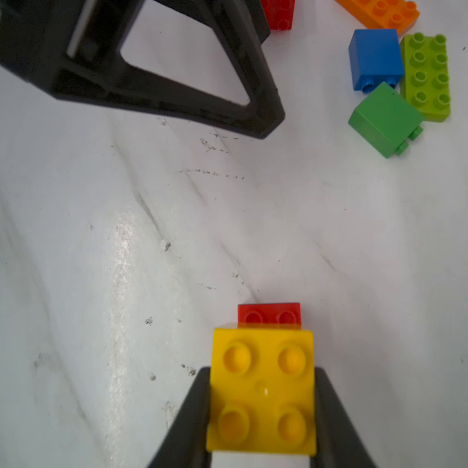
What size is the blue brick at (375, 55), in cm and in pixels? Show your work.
Physical size ≈ 3.9 cm
Endpoints: (372, 29), (379, 84)
Size in pixels = √((379 - 372)² + (84 - 29)²) = 55 px
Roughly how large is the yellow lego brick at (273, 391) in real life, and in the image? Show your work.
Physical size ≈ 3.0 cm
Endpoints: (210, 389), (313, 393)
Size in pixels = √((313 - 210)² + (393 - 389)²) = 103 px
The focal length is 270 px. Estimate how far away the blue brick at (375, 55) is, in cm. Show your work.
Depth = focal length × physical size / size in pixels = 270 × 3.9 / 55 = 19.1 cm
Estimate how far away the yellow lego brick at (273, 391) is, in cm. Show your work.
Depth = focal length × physical size / size in pixels = 270 × 3.0 / 103 = 7.9 cm
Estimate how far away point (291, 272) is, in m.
0.179
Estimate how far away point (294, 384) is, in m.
0.079
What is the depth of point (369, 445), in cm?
15.7
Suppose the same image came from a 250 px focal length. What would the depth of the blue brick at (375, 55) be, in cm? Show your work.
Depth = focal length × physical size / size in pixels = 250 × 3.9 / 55 = 17.7 cm
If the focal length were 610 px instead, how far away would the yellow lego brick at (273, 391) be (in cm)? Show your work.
Depth = focal length × physical size / size in pixels = 610 × 3.0 / 103 = 17.8 cm
